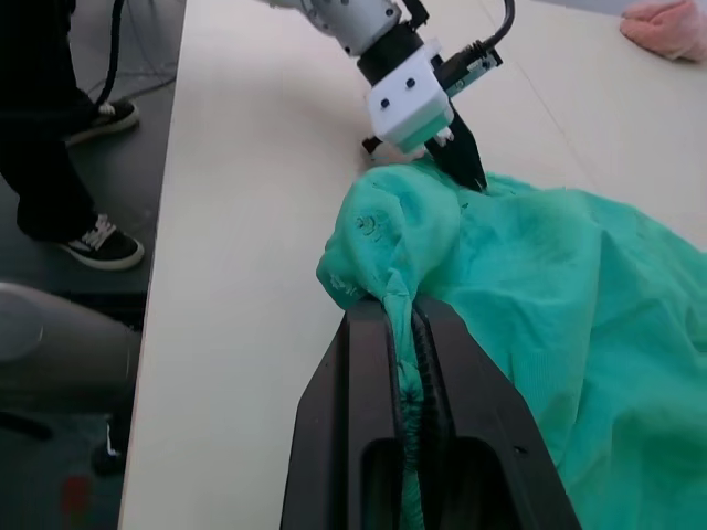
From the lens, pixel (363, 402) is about 63 mm away.
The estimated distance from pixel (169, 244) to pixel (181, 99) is 151 mm.
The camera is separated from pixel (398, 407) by 63 mm.
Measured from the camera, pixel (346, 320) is 79 mm away.
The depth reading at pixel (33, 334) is 327 mm.
